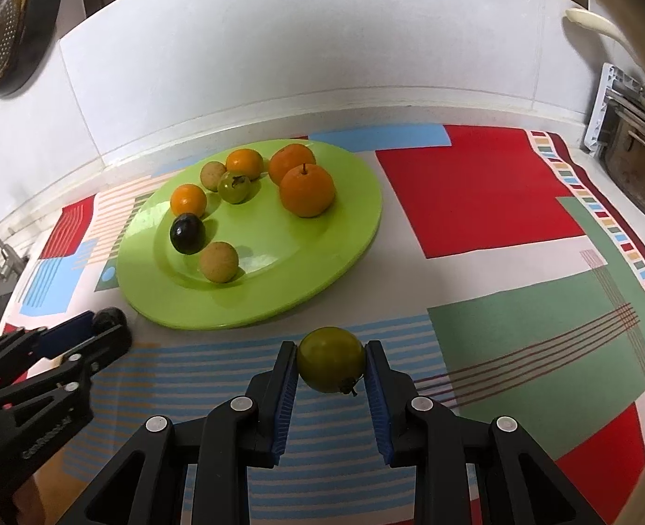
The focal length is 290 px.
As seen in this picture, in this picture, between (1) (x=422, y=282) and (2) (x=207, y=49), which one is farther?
(2) (x=207, y=49)

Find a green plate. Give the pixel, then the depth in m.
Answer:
[350, 240], 0.176 m

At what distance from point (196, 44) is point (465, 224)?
30.7cm

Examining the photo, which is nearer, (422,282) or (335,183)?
(422,282)

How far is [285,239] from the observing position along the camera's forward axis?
0.20m

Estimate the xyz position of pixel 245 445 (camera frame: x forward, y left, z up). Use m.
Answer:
(0.064, 0.021, -0.048)

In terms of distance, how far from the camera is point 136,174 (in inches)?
11.46

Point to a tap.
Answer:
(10, 258)

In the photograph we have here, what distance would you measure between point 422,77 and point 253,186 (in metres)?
0.22

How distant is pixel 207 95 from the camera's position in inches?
10.12

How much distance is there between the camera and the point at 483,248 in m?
0.18

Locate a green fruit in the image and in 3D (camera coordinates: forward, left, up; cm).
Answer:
(331, 359), at (10.3, -0.3, -3.6)

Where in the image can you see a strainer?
[3, 38]

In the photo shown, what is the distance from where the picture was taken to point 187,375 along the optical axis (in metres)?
0.14

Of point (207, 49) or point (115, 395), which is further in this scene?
point (207, 49)

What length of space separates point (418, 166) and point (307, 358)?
0.22 meters

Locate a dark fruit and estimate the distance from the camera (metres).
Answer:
[188,232], 0.191 metres

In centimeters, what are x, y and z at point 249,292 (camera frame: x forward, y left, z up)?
(16.3, 4.3, -1.7)

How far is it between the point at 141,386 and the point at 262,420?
12.0 cm

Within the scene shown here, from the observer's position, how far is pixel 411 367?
0.443 feet

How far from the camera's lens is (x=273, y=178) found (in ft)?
0.77

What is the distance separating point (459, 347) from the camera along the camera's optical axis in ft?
0.45
